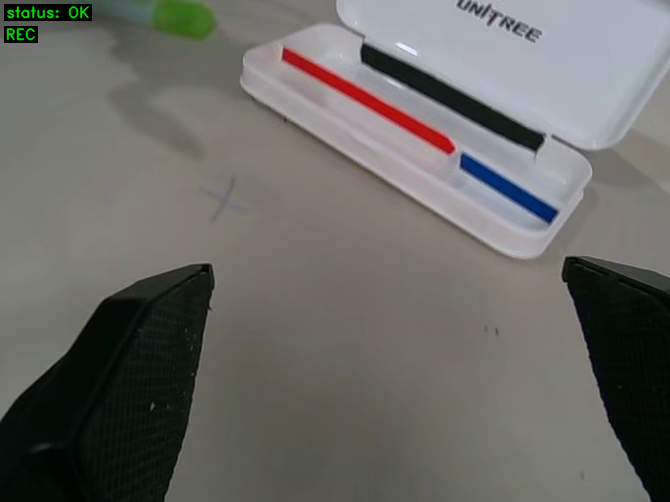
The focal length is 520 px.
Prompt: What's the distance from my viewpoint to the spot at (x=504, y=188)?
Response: 27.7cm.

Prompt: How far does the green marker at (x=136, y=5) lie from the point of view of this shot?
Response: 34.1cm.

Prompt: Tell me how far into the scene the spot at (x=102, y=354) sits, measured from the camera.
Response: 6.6cm.

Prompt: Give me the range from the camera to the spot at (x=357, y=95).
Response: 30.9cm.

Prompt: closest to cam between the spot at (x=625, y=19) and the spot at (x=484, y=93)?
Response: The spot at (x=625, y=19).

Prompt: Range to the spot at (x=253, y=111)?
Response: 30.1cm.

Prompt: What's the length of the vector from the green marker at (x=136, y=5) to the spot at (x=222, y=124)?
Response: 12.7cm.

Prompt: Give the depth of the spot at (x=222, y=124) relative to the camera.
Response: 28.9cm.

